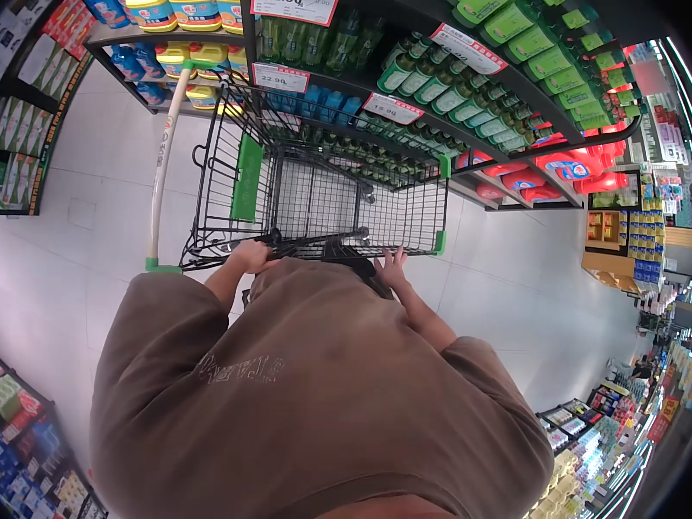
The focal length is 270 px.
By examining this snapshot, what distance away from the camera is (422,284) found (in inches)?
67.85

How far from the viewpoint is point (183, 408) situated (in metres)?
0.147

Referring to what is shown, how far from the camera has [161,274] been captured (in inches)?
11.79

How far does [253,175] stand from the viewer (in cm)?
78.3

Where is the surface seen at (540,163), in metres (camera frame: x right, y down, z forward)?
(0.745, -0.355, 0.762)

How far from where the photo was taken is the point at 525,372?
2053 mm

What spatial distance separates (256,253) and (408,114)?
520 mm

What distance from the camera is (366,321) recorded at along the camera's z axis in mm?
368

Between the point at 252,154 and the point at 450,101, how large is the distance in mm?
585

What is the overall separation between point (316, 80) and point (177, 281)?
1.872 ft

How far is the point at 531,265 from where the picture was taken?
1.746 meters

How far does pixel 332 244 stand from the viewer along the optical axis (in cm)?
154.2

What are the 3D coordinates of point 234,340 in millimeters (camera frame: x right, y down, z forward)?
(-117, 86, 255)

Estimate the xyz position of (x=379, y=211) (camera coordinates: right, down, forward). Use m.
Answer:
(0.193, -0.272, 1.486)

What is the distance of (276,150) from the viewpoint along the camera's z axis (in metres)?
0.982
